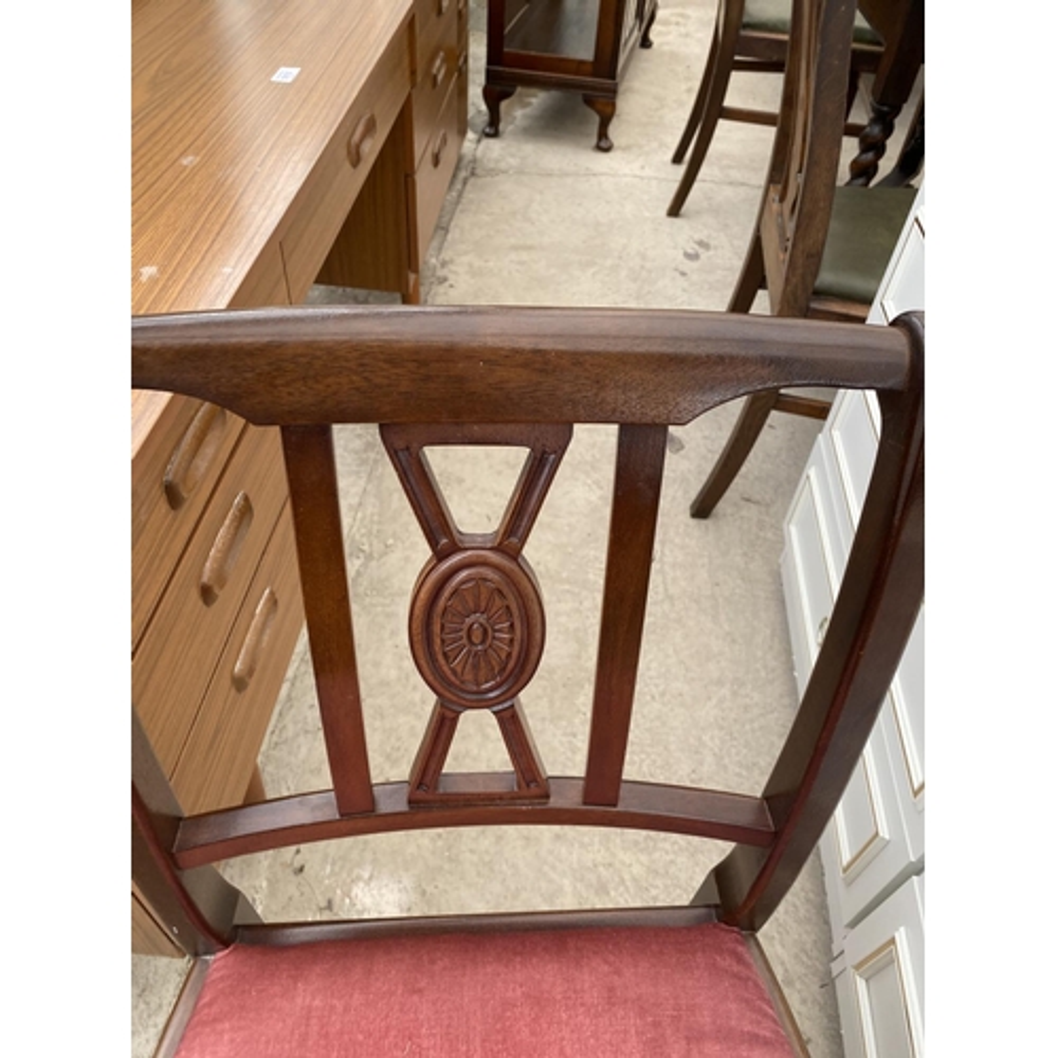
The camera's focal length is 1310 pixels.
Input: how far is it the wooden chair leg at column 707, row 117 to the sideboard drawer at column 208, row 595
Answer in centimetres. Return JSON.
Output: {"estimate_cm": 163}
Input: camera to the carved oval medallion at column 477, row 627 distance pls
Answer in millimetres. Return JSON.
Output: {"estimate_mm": 797}
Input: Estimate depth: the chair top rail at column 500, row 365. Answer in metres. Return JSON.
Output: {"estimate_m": 0.71}
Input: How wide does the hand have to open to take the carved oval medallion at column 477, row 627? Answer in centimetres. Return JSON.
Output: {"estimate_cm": 8}
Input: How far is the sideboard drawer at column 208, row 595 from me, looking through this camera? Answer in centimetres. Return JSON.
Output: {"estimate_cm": 113}
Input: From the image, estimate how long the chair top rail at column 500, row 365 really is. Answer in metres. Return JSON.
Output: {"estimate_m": 0.42}
